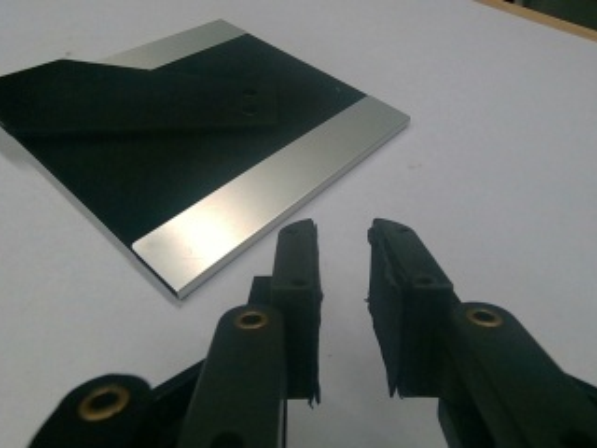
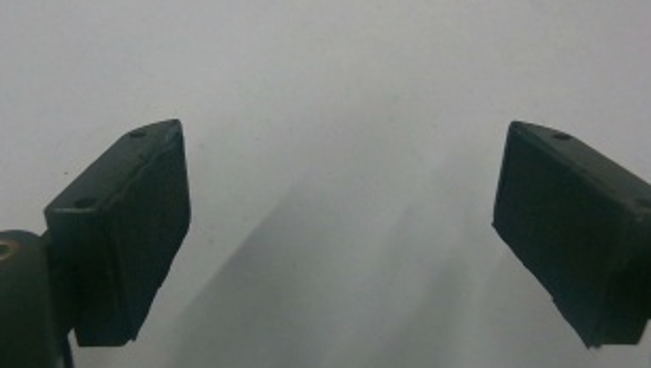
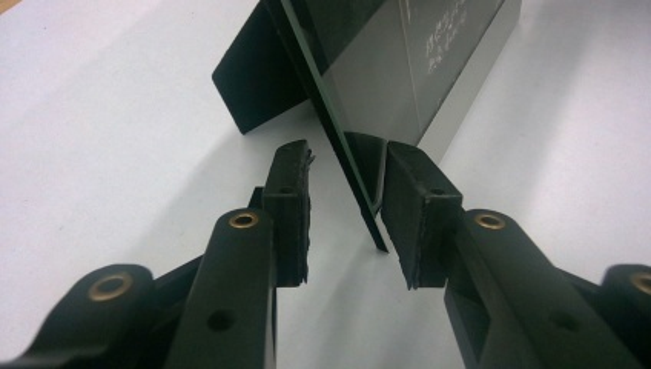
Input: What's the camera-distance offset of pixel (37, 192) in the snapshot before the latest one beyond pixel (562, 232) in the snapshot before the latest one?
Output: roughly 1.5 inches
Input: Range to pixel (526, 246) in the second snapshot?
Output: roughly 3.8 inches
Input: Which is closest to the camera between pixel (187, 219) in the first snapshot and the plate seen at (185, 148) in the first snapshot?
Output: pixel (187, 219) in the first snapshot
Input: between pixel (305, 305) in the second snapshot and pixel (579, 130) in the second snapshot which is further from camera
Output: pixel (579, 130) in the second snapshot
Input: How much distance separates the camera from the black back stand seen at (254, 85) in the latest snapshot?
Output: roughly 6.2 inches
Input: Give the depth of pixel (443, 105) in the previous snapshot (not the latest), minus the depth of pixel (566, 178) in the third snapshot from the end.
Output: -2.9 inches
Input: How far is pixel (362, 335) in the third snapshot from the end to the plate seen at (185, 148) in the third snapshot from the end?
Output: roughly 4.7 inches
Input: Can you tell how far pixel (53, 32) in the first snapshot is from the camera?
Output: roughly 10.4 inches
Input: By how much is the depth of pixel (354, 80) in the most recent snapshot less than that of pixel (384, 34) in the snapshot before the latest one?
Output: 3.1 inches
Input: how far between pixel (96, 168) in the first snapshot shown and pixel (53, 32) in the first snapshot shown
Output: roughly 5.8 inches
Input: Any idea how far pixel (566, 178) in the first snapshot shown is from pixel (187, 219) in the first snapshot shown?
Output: roughly 7.7 inches
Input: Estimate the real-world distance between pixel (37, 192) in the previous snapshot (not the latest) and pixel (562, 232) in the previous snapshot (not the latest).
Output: roughly 5.1 inches
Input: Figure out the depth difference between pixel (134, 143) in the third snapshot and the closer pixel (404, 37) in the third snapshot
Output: roughly 3.7 inches
